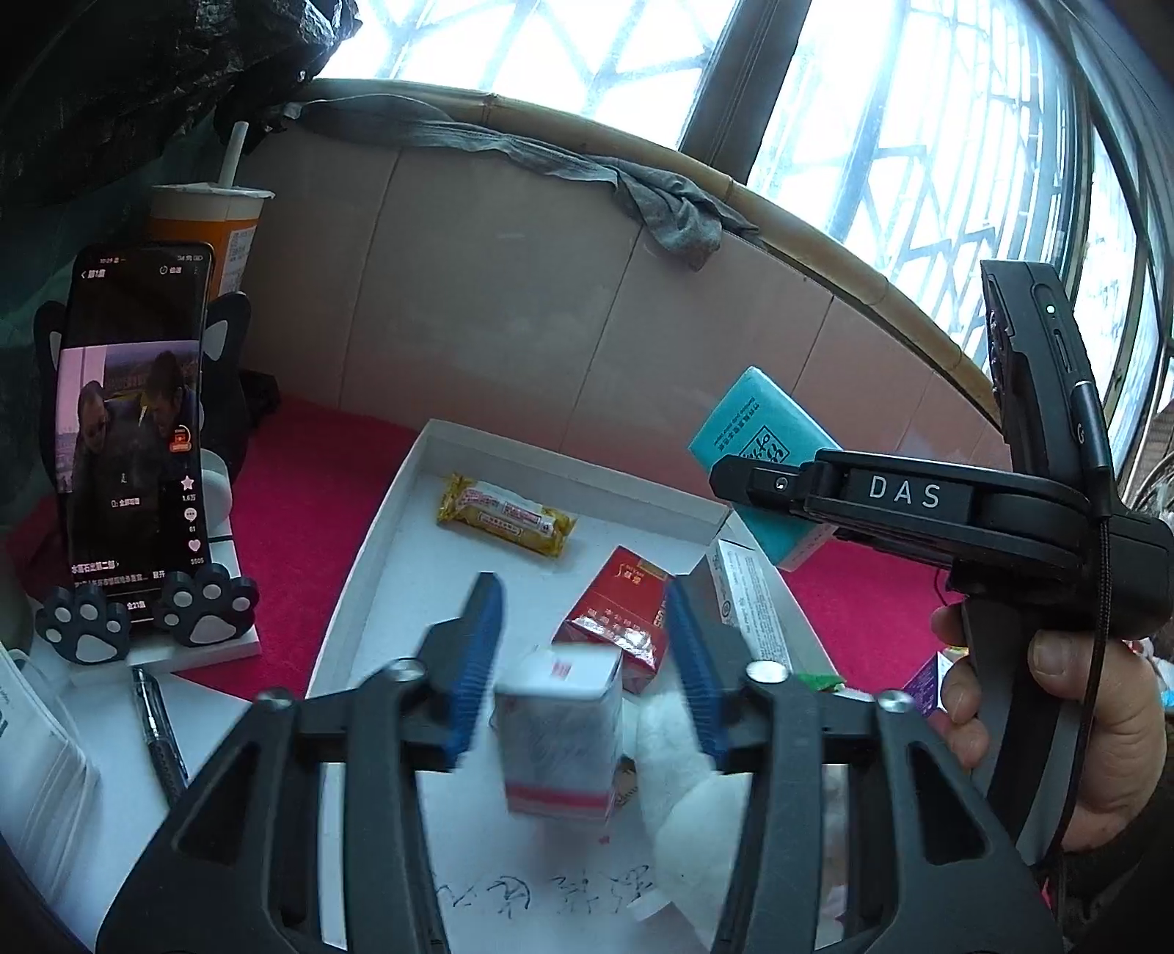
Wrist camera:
Roughly where is the yellow snack bar relative to the camera, in meters? Use x right, y down, z forward for the axes and give x, y, z. (-0.025, 0.028, 0.274)
